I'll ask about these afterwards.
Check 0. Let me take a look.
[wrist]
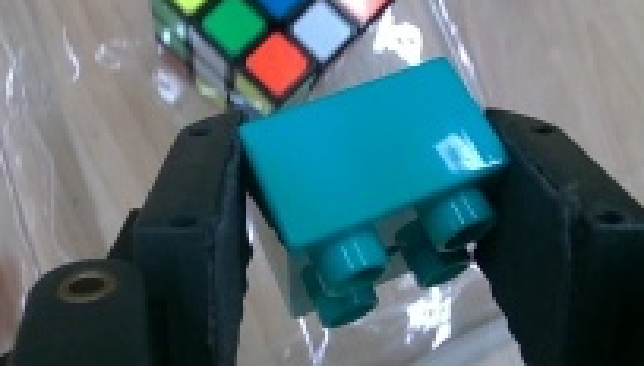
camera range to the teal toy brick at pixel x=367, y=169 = 88 millimetres.
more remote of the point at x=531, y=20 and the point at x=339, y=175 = The point at x=531, y=20.
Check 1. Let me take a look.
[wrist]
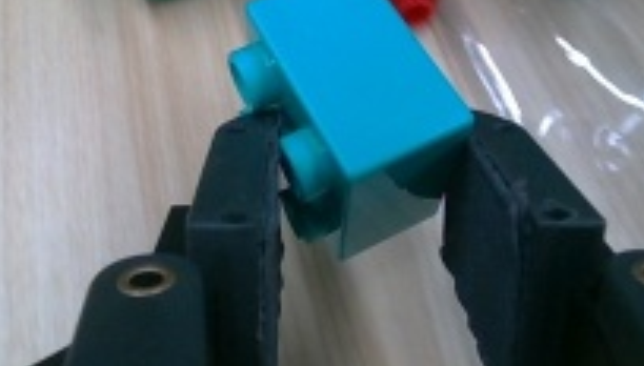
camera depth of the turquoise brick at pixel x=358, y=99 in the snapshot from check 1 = 88 millimetres.
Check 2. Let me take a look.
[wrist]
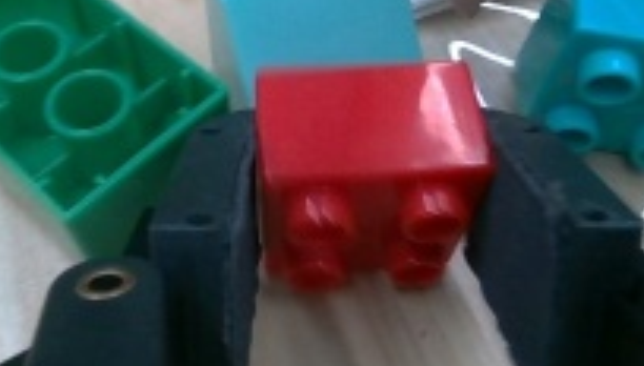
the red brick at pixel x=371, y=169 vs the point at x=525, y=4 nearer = The red brick at pixel x=371, y=169.
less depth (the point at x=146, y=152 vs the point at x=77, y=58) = The point at x=146, y=152.
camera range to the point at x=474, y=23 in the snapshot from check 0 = 284 millimetres.
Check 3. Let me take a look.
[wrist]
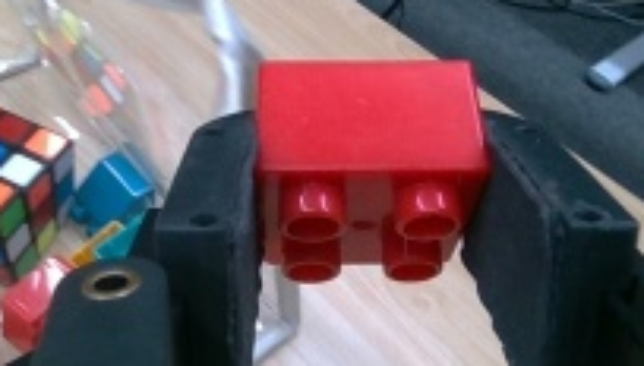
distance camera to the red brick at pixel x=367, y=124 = 91 millimetres.
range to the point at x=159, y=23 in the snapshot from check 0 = 225 millimetres.
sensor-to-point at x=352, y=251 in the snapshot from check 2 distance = 90 millimetres.
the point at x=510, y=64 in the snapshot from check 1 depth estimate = 161 millimetres.
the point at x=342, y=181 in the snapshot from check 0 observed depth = 88 millimetres.
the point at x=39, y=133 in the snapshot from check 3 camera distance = 319 millimetres.
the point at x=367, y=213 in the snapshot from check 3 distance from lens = 94 millimetres.
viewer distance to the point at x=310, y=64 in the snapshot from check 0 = 206 millimetres.
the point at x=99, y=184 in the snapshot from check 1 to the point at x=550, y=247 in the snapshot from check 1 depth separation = 64 millimetres.
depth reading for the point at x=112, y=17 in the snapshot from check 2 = 109 millimetres.
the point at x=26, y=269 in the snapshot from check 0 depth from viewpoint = 237 millimetres.
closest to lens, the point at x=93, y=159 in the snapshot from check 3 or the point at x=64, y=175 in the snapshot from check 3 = The point at x=64, y=175 in the snapshot from check 3.
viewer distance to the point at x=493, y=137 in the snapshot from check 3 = 90 millimetres.
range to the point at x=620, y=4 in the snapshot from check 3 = 1944 millimetres.
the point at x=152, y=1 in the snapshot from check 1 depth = 160 millimetres.
